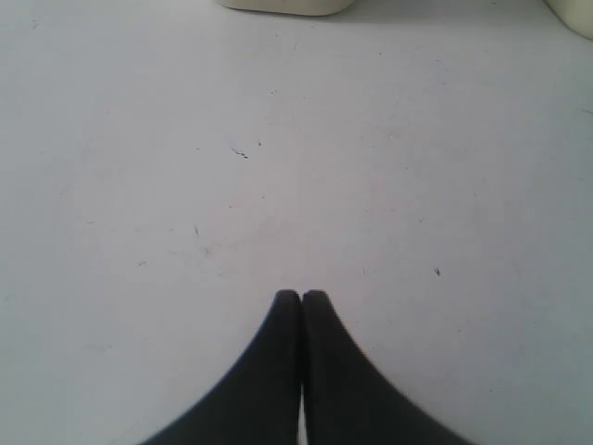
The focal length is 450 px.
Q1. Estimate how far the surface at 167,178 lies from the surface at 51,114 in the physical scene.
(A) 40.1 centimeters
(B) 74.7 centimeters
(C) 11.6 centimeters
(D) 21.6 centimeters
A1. (C) 11.6 centimeters

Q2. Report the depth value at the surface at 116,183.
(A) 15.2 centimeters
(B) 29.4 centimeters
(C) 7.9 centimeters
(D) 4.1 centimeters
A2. (B) 29.4 centimeters

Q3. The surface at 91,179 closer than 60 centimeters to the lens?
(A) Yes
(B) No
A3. (A) Yes

